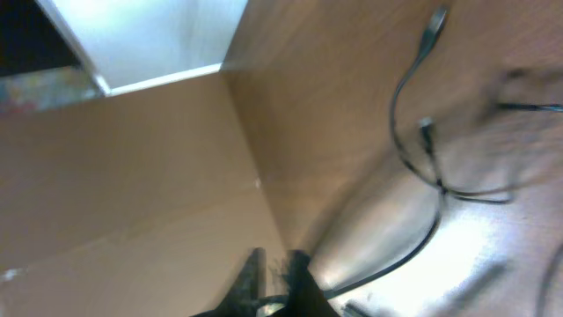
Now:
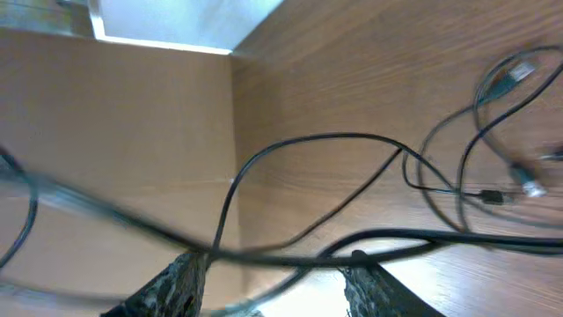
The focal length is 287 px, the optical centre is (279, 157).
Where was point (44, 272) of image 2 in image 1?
[123, 300]
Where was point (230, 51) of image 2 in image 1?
[220, 65]
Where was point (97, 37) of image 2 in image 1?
[106, 92]
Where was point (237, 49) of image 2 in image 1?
[224, 61]
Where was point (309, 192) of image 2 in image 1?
[317, 177]
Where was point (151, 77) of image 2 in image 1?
[159, 111]
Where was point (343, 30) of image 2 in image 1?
[298, 21]
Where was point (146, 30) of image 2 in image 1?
[141, 73]
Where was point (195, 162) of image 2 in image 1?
[219, 175]
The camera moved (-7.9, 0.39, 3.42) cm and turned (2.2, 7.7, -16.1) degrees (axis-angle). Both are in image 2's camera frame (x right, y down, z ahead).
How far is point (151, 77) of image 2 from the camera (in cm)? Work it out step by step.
Same point in image 1: (159, 111)
Lens distortion: small
Corrected for the turn = (159, 111) rotated by (-2.2, -7.7, 16.1) degrees = (130, 81)
Disparity in x = 130 - 151 = -21 px
Pixels from centre = 130 - 279 = -149 px
Depth = (focal length · move right - pixels from centre · move ahead) / disparity = (287 · (-7.9) - (-149) · 3.42) / (-21) = (-2267.3 - (-509.58)) / (-21) = -1757.72 / (-21) = 83.7 cm
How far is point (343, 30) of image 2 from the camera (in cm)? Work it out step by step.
Same point in image 1: (298, 21)
Lens distortion: small
Corrected for the turn = (298, 21) rotated by (-2.2, -7.7, 16.1) degrees = (294, 40)
Disparity in x = 294 - 343 = -49 px
Pixels from centre = 294 - 279 = 15 px
Depth = (focal length · move right - pixels from centre · move ahead) / disparity = (287 · (-7.9) - 15 · 3.42) / (-49) = (-2267.3 - 51.3) / (-49) = -2318.6 / (-49) = 47.3 cm
